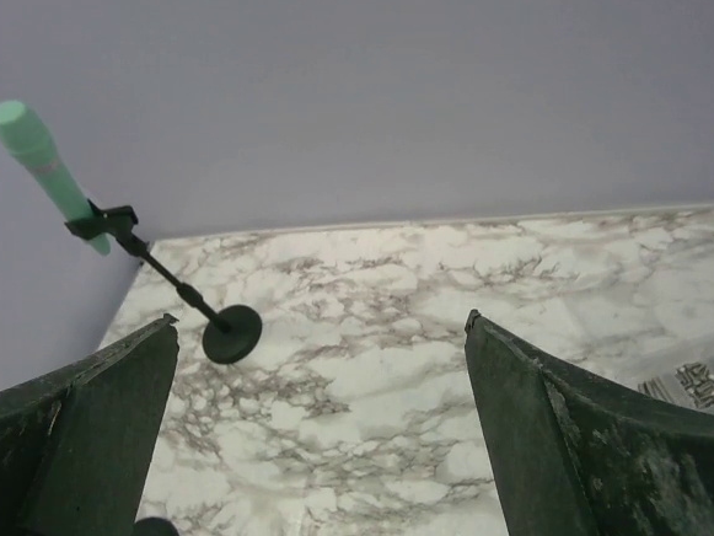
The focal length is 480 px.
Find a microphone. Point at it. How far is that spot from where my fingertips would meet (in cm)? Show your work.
Where the fingertips would meet: pixel (320, 327), depth ≈ 14.9 cm
Microphone: pixel (26, 138), depth ≈ 47.5 cm
Forward = object depth - fingertip depth = 47.5 - 14.9 = 32.6 cm
Right of the fingertips ≈ -30.6 cm
Down from the fingertips ≈ -14.4 cm
Total distance = √(forward² + right² + down²) = √(32.6² + (-30.6)² + (-14.4)²) = 47.0 cm
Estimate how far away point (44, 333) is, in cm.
88.5
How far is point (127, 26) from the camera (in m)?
0.644
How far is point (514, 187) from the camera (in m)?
0.718
